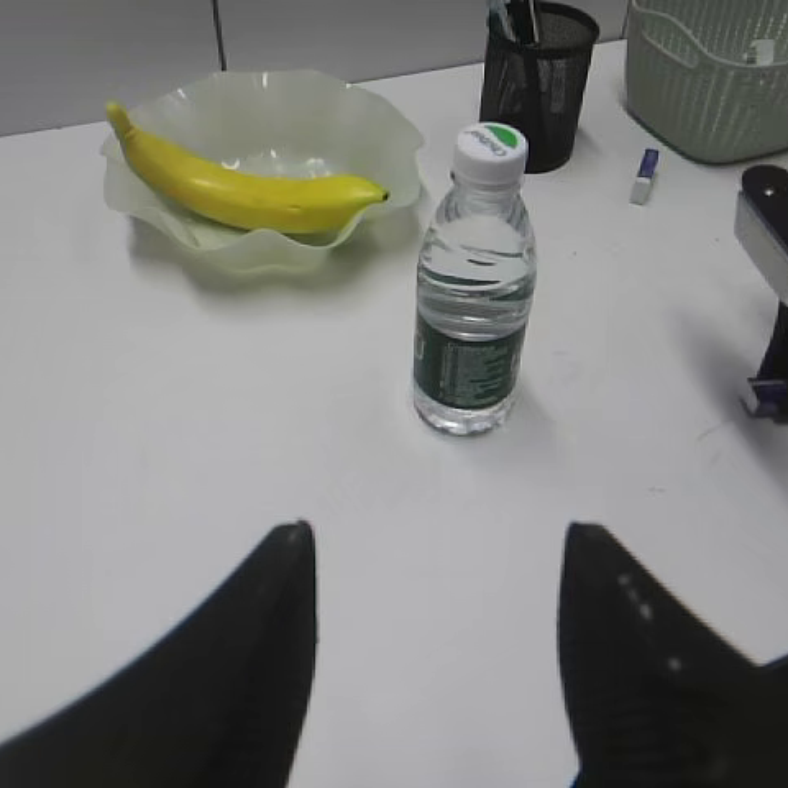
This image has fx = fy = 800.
For alignment with the bottle at column 478, row 247, is a rightward move of the end effector required?
A. Yes B. No
=> A
How far should the end effector advance along its axis to be level with the bottle at column 478, row 247?
A. 25.9 cm B. 48.4 cm
=> A
